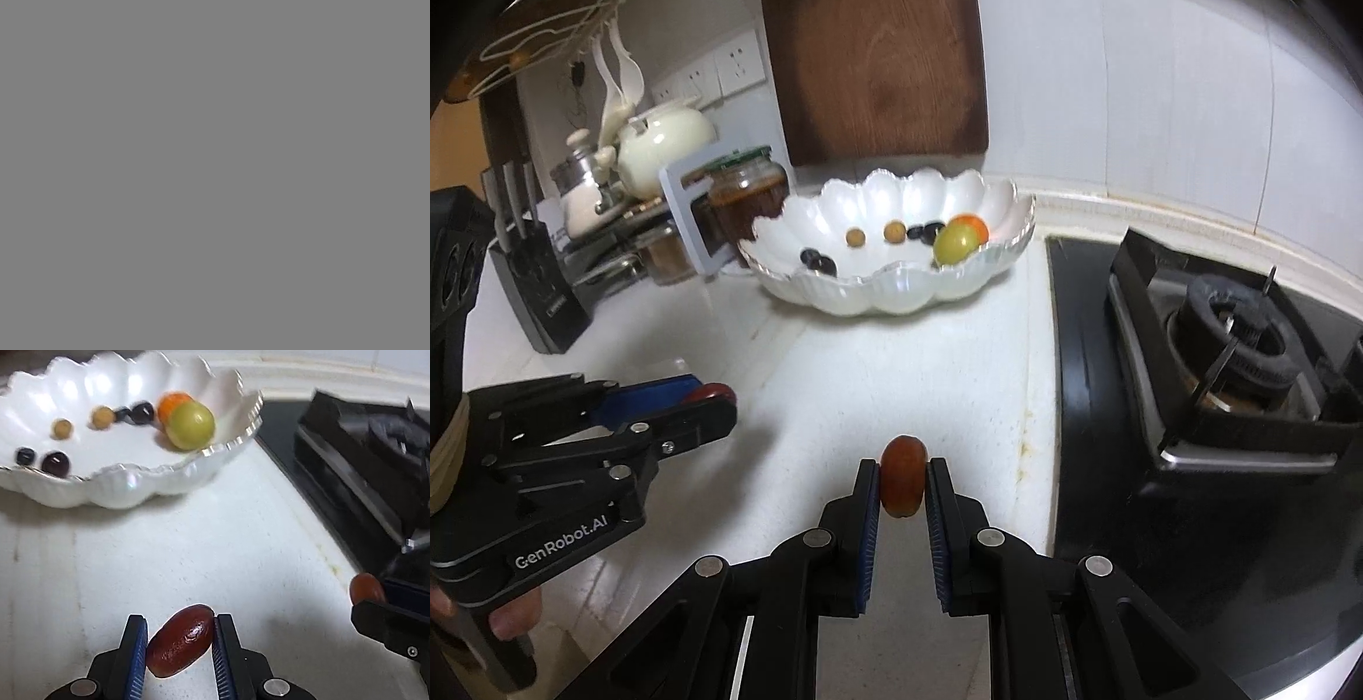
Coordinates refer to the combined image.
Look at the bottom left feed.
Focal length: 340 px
Operator: Find the distance between pixel (145, 660) and the dark red date at pixel (182, 649). Answer in cm. Just the number.
Robot: 1.4
Operator: Find the distance between pixel (342, 677) and pixel (267, 590). Answer in cm. Just the number.
Robot: 8.1
Operator: Find the distance between pixel (404, 427) and pixel (338, 352). Answer in cm. Just the number.
Robot: 23.3
Operator: Find the distance between pixel (159, 492) and pixel (46, 476). Answer in cm. Just the number.
Robot: 8.4
